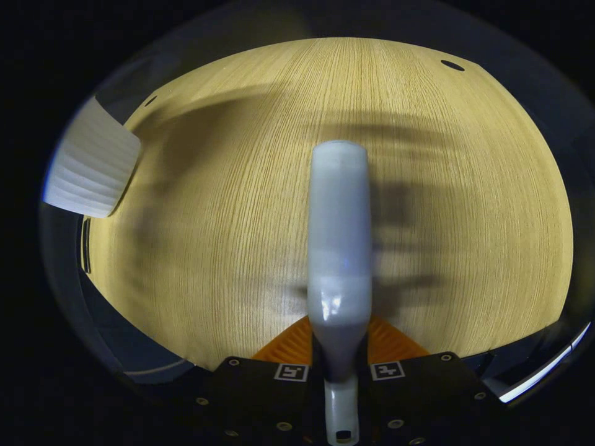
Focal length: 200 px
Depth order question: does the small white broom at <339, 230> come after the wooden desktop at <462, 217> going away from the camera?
No.
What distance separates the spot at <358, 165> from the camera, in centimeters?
10.9 cm.
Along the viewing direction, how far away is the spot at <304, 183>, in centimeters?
17.3 cm.
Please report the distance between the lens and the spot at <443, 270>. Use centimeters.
12.8 cm.
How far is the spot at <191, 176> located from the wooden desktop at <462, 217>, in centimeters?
29.1 cm.
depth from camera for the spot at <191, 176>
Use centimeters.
21.0 cm.
